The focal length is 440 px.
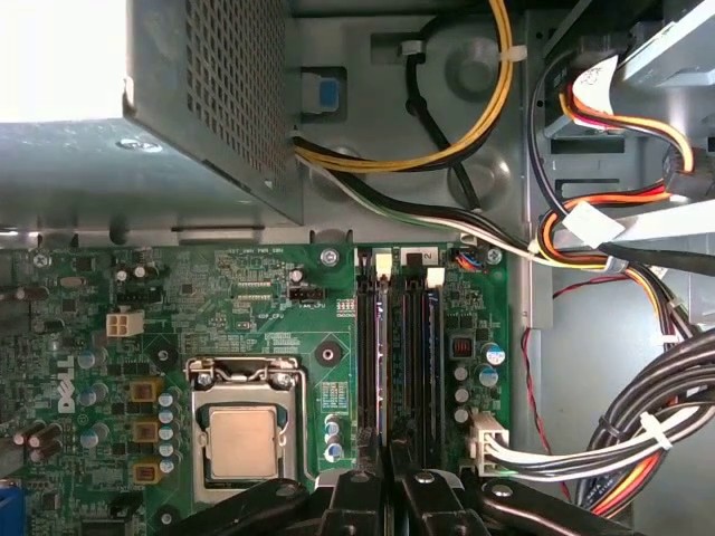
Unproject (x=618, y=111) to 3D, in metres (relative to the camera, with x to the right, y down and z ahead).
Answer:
(0.089, -0.056, 0.149)

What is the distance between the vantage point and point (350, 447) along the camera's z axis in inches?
7.66

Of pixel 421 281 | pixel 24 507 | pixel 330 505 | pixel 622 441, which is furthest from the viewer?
pixel 24 507

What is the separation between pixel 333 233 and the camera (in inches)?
8.05

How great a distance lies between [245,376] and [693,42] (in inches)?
7.51

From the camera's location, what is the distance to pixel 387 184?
0.200m

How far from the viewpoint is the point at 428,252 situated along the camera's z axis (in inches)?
7.65

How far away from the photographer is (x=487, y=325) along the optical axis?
19.5cm

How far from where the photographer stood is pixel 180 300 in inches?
7.85

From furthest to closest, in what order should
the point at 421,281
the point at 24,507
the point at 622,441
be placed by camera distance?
the point at 24,507 → the point at 421,281 → the point at 622,441

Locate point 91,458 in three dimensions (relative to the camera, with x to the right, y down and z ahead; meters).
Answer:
(-0.121, 0.084, 0.200)

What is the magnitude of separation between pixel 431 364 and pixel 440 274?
37 millimetres

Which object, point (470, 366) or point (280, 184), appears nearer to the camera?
point (280, 184)

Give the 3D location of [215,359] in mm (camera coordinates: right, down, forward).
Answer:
(-63, 38, 196)

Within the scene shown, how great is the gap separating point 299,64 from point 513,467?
192 mm

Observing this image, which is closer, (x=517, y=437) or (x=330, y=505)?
(x=330, y=505)

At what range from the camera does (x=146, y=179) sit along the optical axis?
9.7cm

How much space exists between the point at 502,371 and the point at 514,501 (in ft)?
0.333

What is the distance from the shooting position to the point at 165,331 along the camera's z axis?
7.84 inches

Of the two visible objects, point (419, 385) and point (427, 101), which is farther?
point (427, 101)

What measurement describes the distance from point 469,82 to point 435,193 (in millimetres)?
55

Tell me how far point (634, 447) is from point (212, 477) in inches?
6.52

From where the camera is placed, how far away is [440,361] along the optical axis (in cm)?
18.0
